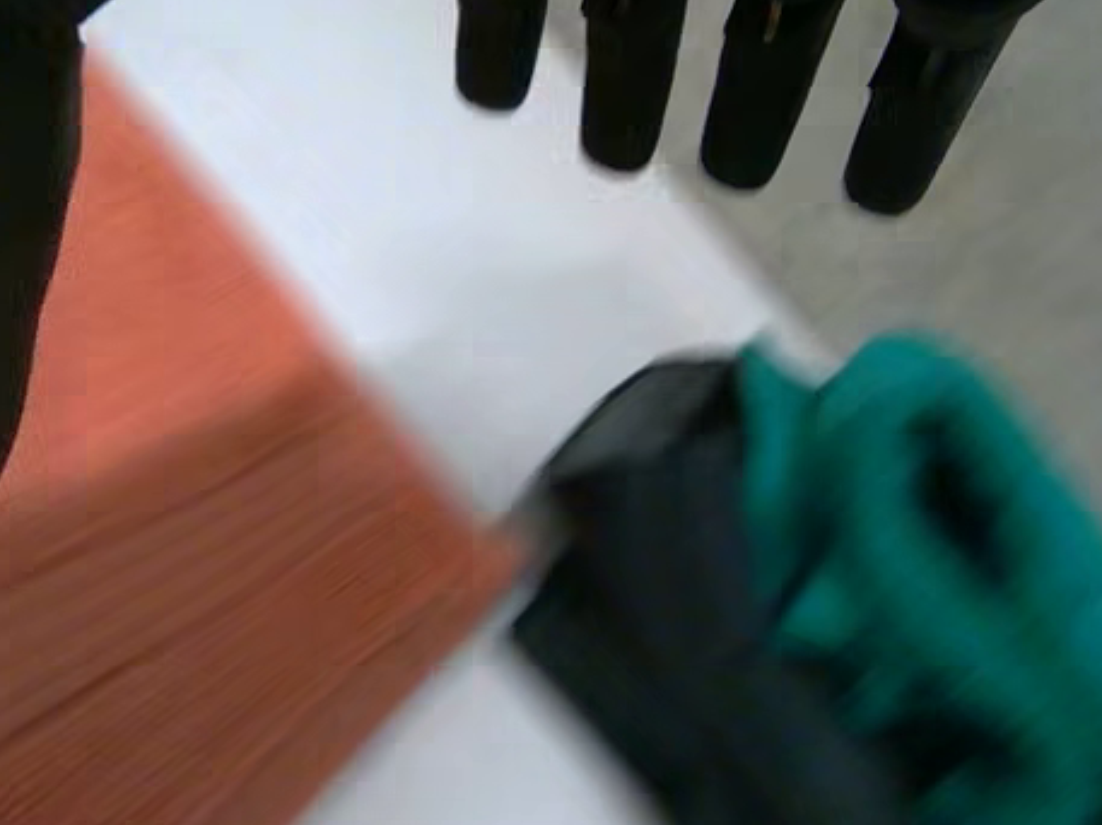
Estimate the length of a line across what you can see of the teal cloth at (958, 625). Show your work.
Real size ≈ 8.3 cm
Opposite edges: (840, 707), (1100, 528)
Size in pixels = √((1100 - 840)² + (707 - 528)²) = 316 px
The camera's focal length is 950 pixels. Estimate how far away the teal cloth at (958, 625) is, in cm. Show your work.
Distance from the camera = focal length · real size / size in pixels = 950 · 8.3 / 316 = 25.0 cm
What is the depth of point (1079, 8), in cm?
51.6
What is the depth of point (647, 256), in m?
0.517
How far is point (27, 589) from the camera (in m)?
0.202
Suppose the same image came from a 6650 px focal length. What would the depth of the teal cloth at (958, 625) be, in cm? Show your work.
Distance from the camera = focal length · real size / size in pixels = 6650 · 8.3 / 316 = 174.7 cm
